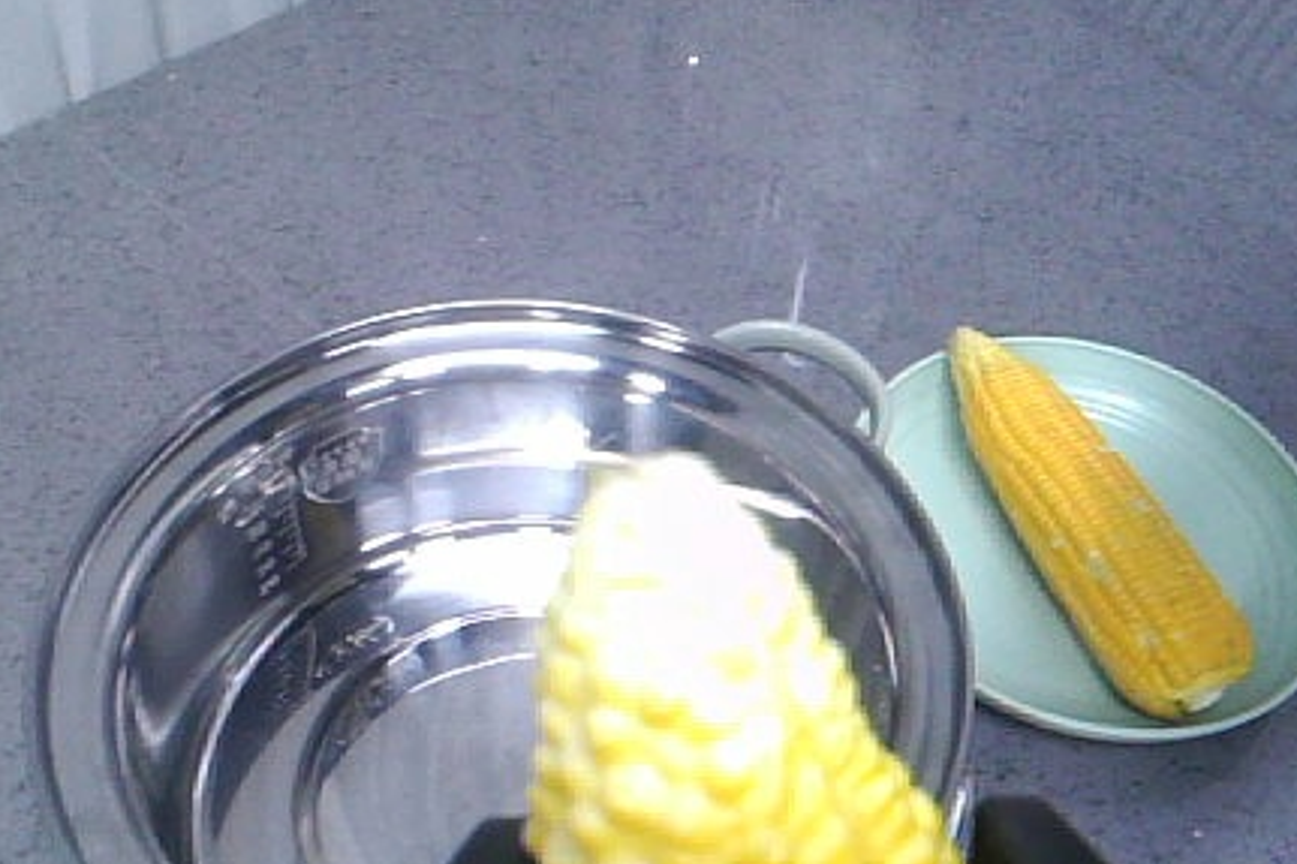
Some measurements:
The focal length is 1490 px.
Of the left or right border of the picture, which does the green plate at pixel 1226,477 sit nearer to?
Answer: right
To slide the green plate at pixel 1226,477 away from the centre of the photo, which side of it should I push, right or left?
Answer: left
